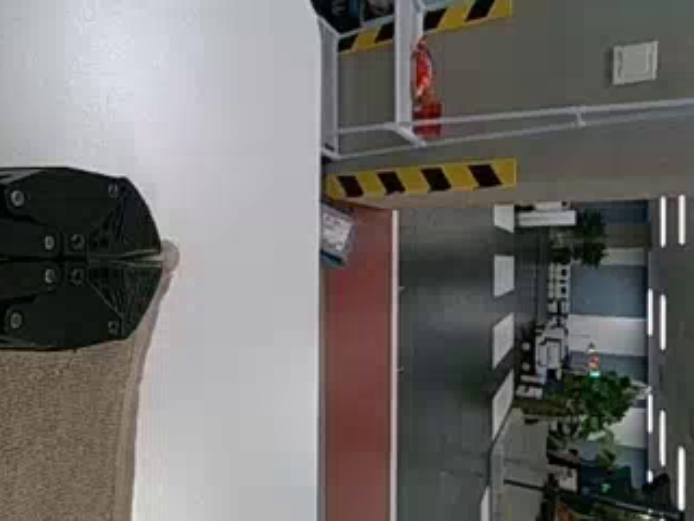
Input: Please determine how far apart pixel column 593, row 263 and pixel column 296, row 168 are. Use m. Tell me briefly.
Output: They're about 14.36 m apart.
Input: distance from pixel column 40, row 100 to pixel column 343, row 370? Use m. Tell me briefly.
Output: Approximately 2.19 m.
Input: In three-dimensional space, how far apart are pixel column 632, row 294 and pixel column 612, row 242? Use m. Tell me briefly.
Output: Around 1.46 m, point to point.
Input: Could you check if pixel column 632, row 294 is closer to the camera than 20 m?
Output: Yep
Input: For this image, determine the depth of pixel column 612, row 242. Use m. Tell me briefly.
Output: 12.94 m or so.
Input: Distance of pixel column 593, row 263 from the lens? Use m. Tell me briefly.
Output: Its depth is about 13.10 m.
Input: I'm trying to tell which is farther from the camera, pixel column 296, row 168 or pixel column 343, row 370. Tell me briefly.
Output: I'd go with pixel column 343, row 370.
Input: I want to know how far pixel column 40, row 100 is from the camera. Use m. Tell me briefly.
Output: Roughly 0.20 m.
